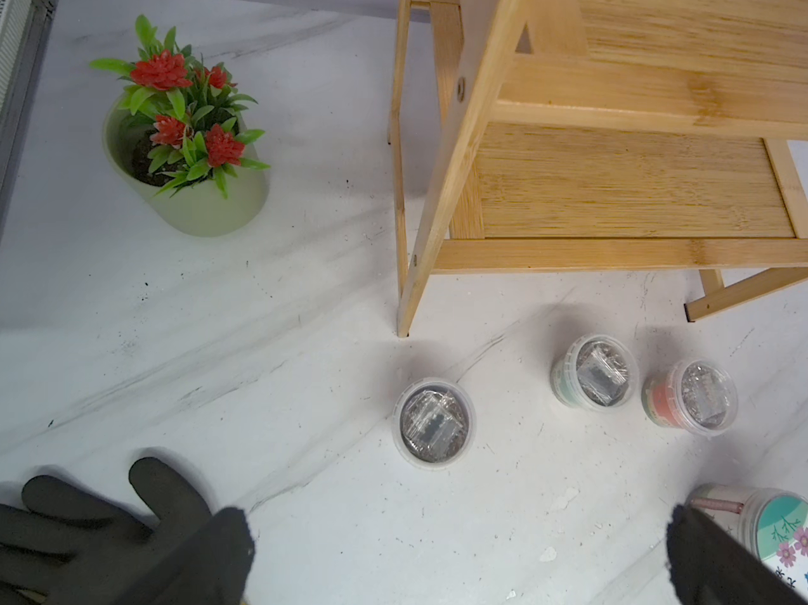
> gripper pushed 10 cm where it points... still short of the red-flower pot at (182, 140)?
Yes
> wrist camera vertical offset from the gripper's centerline to the red-flower pot at (182, 140)
Measure in cm.
up by 4.0
> what sideways move puts the gripper in line with the red-flower pot at (182, 140)? Measure in cm.
left by 19.9
